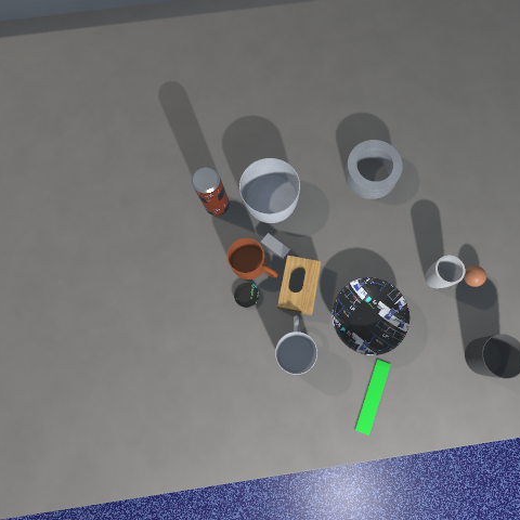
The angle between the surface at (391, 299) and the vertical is 43 degrees.
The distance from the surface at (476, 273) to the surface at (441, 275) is 6.7 cm.
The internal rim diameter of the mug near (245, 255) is 6.7 cm.
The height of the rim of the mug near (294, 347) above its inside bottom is 7.4 cm.
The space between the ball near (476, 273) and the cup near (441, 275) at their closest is 2.7 cm.
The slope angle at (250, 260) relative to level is 0 degrees.
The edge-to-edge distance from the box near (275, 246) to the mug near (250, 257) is 1.1 cm.
